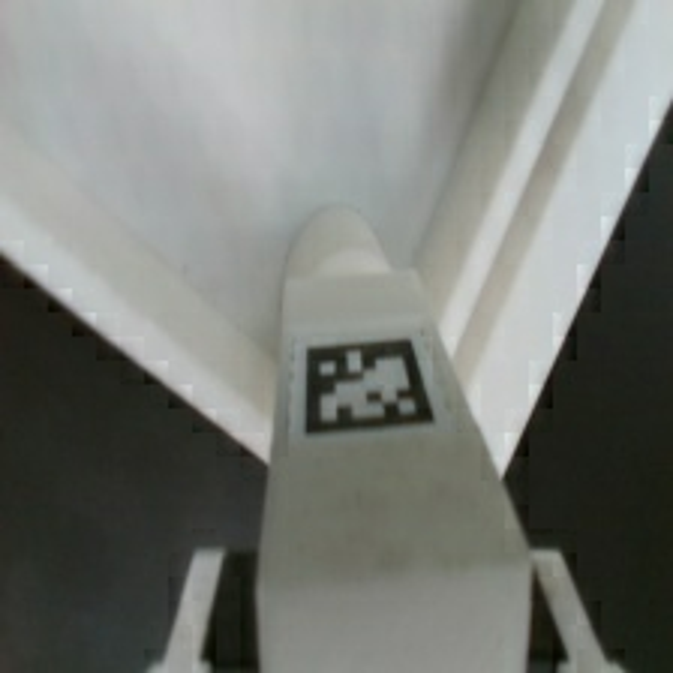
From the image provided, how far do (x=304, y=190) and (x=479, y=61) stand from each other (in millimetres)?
56

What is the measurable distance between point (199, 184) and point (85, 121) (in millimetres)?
29

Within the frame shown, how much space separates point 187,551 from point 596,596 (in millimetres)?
165

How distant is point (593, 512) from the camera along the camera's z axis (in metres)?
0.189

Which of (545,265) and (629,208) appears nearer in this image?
(545,265)

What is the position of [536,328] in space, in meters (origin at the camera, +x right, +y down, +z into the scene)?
(0.054, 0.000, 0.132)

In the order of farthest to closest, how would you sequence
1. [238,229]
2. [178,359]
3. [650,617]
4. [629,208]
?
[650,617], [629,208], [238,229], [178,359]

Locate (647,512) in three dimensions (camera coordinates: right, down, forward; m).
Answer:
(0.125, 0.042, 0.195)

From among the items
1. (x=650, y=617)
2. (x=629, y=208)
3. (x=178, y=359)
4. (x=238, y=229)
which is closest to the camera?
(x=178, y=359)

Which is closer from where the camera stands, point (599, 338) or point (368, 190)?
point (368, 190)

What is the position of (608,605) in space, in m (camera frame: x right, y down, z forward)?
(0.113, 0.065, 0.202)

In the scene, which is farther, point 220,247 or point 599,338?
point 599,338

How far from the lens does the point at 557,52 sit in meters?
0.120

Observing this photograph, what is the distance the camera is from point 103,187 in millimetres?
128

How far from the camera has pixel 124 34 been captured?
0.121m

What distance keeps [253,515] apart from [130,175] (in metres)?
0.072

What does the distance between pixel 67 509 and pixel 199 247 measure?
0.063 meters

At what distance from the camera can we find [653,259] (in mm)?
169

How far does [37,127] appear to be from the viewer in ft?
0.399

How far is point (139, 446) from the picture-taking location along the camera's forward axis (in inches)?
5.77

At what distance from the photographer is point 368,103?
5.41 inches

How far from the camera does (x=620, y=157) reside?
0.410 ft

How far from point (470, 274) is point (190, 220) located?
7.8cm
